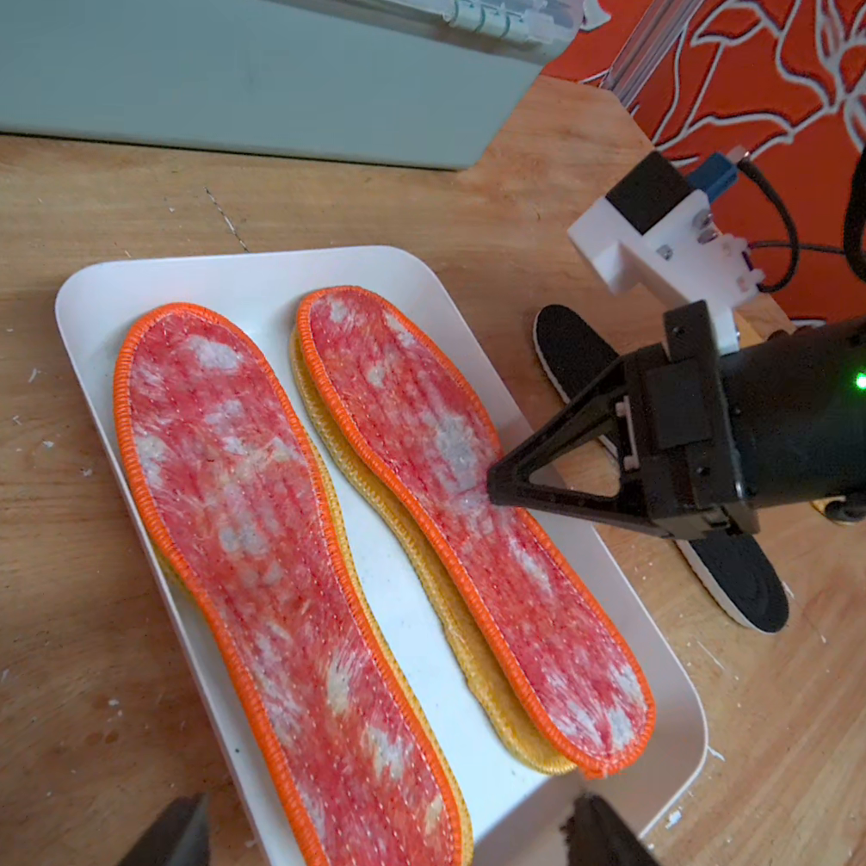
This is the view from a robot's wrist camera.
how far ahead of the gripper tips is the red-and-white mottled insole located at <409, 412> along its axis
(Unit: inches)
7.8 inches along the approach axis.
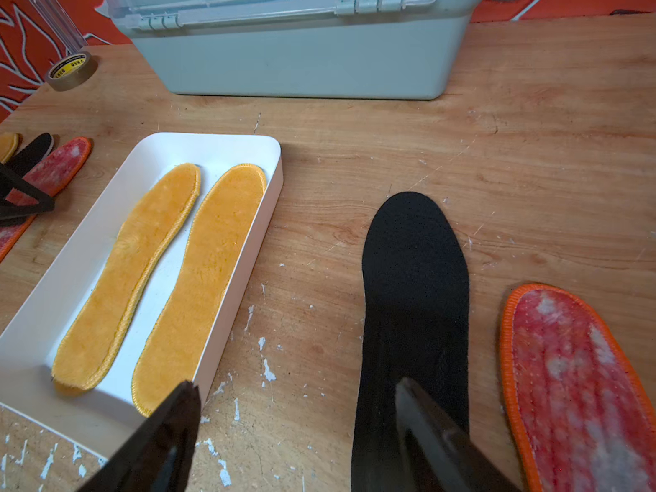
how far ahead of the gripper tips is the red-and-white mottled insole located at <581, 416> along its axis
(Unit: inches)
1.7 inches along the approach axis.
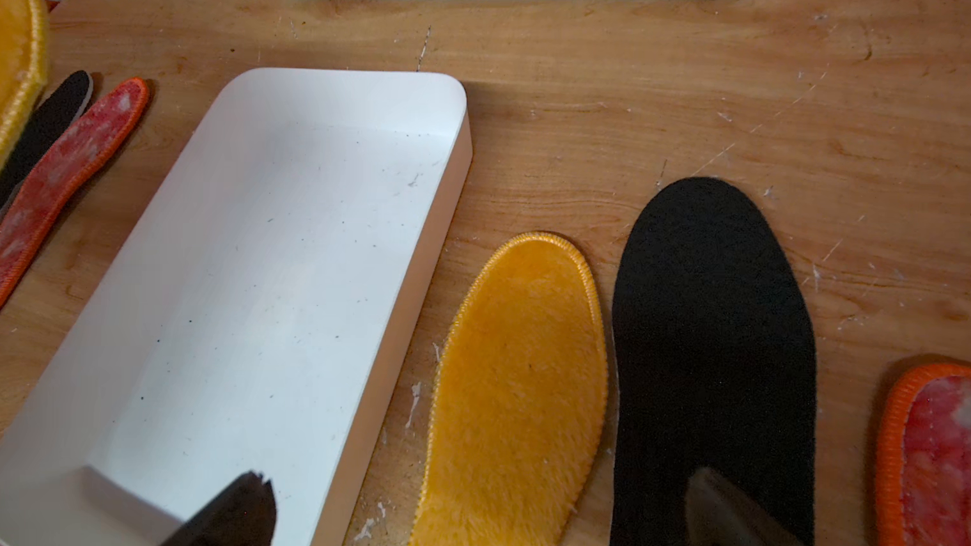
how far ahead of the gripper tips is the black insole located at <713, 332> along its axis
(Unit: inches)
3.7 inches along the approach axis.
